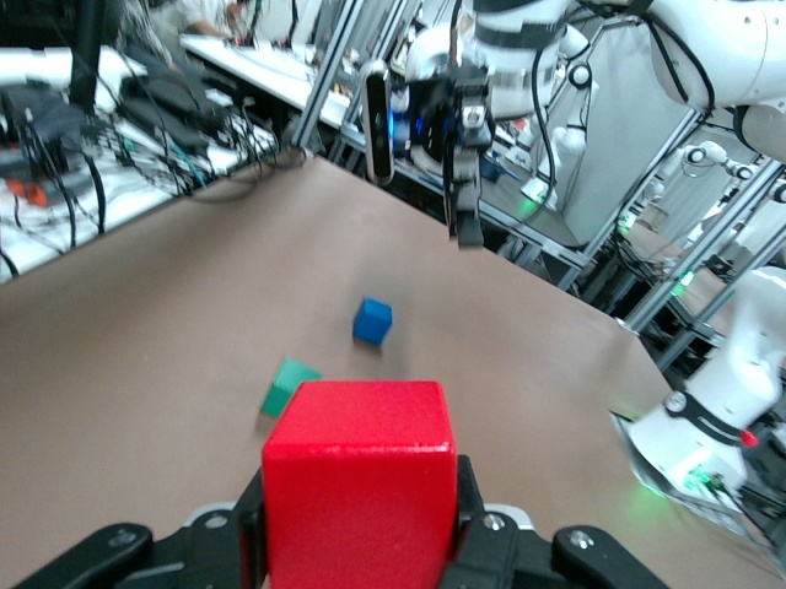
Question: I'd like to know the width of the blue block at (372, 319). Roughly is fine.
Answer: 0.06m

Question: How far off is the red block at (359, 485) from whoever took this picture? Roughly is fine.
Answer: 0.12m

Question: i need the depth for the blue block at (372, 319)
Roughly is fine.
Answer: 0.74m

Question: Find the distance between the red block at (359, 485) and the blue block at (372, 319). Roughly is fine.
Answer: 0.62m

